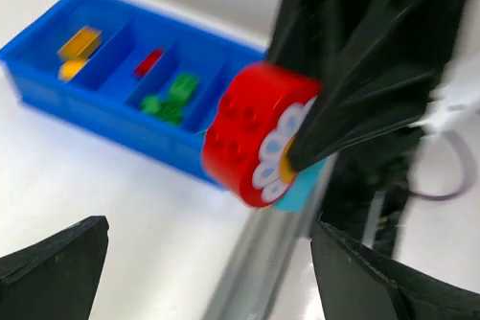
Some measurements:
Quick check: width of the red lego at (x=263, y=106)? Measure in cm. Round it. Number only.
Answer: 4
What is the length of the red lego at (x=263, y=106) at its widest or tallest, whichever is longer? Measure in cm. Round it. Number only.
Answer: 6
I'm wondering how far the blue tray at (x=100, y=101) is from the red lego at (x=263, y=106). Measure in cm. Round it. Number only.
Answer: 34
